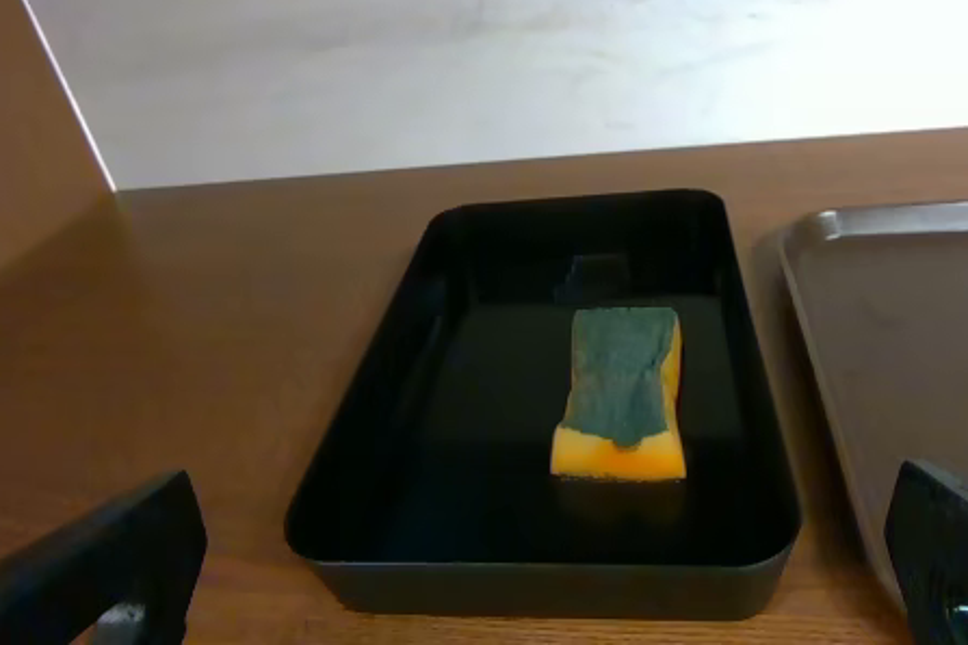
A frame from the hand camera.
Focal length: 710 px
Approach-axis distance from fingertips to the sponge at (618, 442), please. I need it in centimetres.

15.8 cm

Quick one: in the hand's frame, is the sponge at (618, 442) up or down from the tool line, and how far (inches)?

down: 4.9 in

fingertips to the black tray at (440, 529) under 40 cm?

yes

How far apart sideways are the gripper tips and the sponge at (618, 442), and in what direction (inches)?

right: 1.1 in

